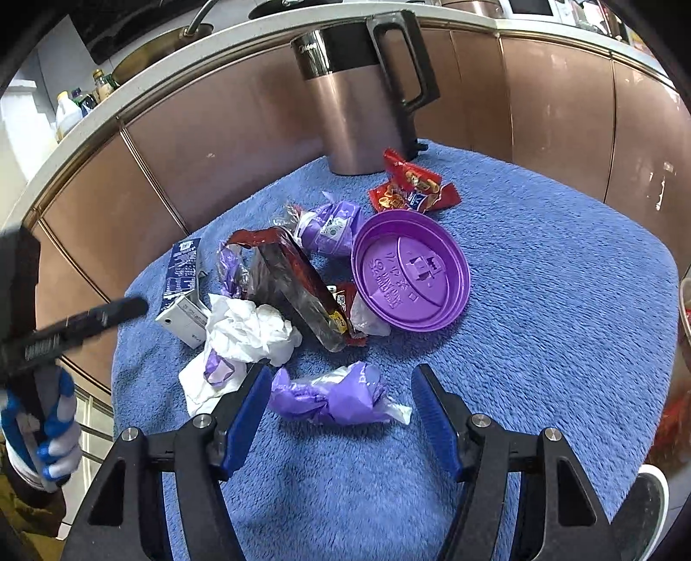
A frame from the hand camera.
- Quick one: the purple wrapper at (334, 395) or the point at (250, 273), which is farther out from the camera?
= point at (250, 273)
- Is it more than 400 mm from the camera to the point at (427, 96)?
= nope
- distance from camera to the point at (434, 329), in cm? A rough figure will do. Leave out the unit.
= 15
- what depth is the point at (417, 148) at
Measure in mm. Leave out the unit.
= 343
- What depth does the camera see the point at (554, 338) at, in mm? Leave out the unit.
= 126
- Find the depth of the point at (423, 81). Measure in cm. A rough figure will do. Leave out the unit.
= 24
